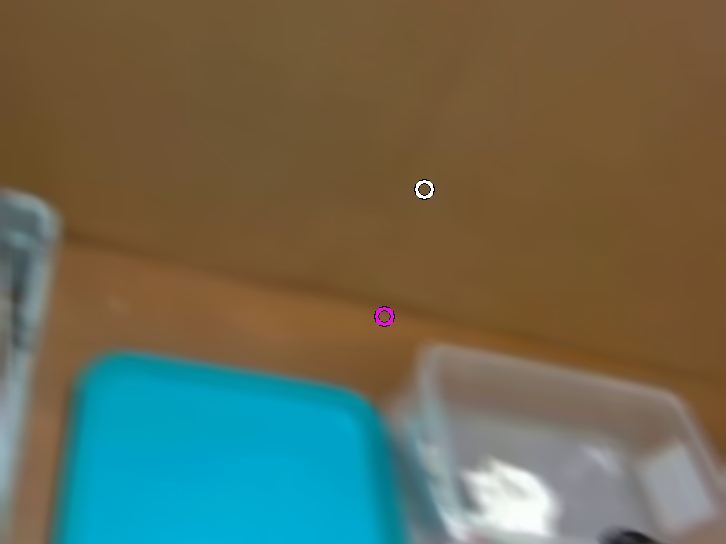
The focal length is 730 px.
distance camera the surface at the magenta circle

86.8 centimetres.

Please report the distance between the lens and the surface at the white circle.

75.6 centimetres.

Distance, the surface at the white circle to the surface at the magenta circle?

18.0 centimetres.

